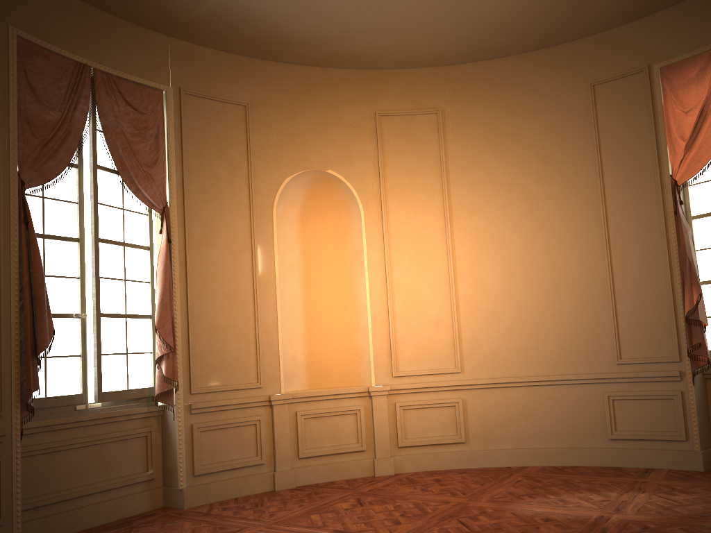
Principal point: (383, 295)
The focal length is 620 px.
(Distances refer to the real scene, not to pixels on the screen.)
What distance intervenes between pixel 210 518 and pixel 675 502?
354cm

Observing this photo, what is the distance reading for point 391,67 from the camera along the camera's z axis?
662 cm

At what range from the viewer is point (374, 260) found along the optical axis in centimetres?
642

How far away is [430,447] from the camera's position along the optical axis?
6.29m

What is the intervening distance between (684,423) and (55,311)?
5.43m

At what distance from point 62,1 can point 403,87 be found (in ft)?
10.7

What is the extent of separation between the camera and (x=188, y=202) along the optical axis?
18.5 feet

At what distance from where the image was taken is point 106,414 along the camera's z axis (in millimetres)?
5035

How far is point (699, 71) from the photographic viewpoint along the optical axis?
5.55 metres

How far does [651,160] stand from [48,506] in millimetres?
5928

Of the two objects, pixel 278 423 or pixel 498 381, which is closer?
pixel 278 423

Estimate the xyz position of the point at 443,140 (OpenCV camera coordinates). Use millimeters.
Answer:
(632, -1645, 6556)

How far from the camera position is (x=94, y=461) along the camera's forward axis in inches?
195

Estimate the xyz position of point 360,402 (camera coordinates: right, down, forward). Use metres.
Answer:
(-0.24, 1.09, 6.24)

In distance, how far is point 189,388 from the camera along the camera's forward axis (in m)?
5.45

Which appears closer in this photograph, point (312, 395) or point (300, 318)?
point (312, 395)

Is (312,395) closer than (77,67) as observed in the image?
No

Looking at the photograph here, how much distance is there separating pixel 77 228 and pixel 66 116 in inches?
34.9

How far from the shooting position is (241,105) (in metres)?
6.08

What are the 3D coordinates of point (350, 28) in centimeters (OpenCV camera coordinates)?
(-32, -250, 578)

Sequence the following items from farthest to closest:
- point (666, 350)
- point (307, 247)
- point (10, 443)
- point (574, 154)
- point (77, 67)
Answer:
point (307, 247) → point (574, 154) → point (666, 350) → point (77, 67) → point (10, 443)

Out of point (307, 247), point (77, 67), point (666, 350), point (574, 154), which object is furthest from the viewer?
point (307, 247)

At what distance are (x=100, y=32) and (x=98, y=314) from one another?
93.4 inches
